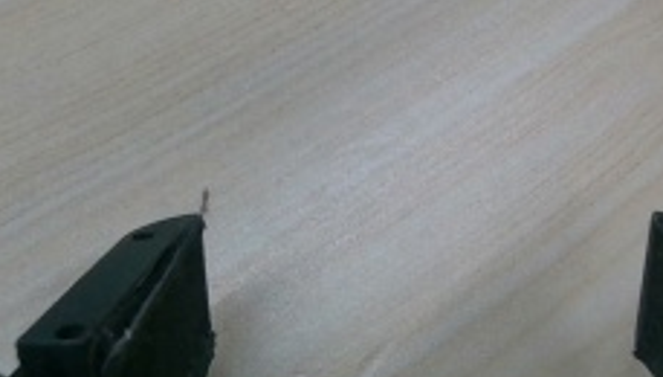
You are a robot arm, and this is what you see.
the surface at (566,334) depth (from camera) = 0.114 meters
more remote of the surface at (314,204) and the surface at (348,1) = the surface at (348,1)
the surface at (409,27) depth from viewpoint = 0.144 meters
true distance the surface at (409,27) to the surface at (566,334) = 0.075 meters
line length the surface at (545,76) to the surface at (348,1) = 0.048 meters
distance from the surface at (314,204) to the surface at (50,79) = 0.062 meters
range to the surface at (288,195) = 0.126 meters
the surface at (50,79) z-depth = 0.137 meters
